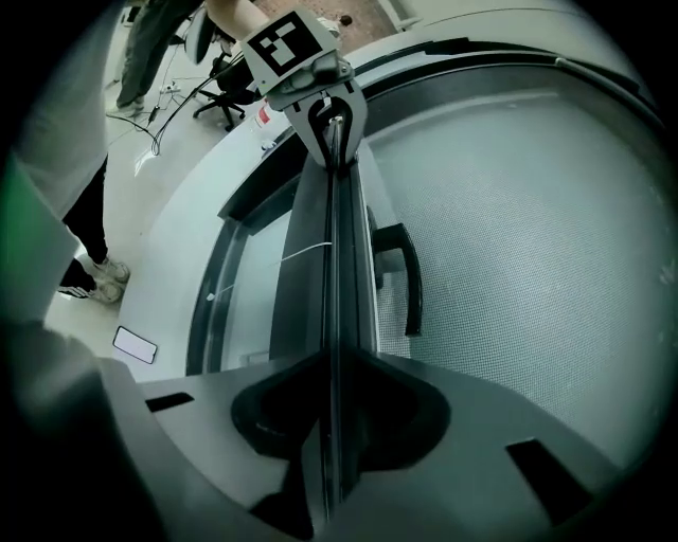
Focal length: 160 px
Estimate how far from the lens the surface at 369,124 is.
32.7 centimeters

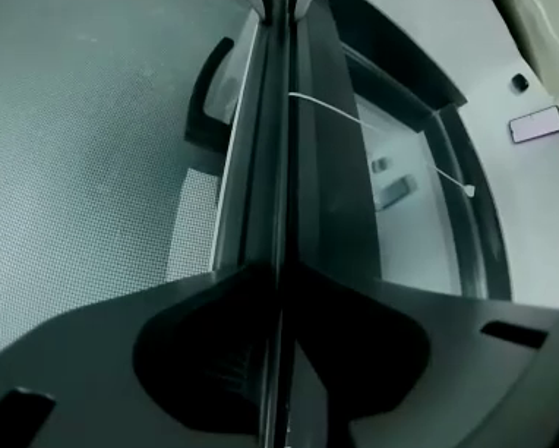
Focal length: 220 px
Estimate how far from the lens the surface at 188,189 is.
17.1 centimeters

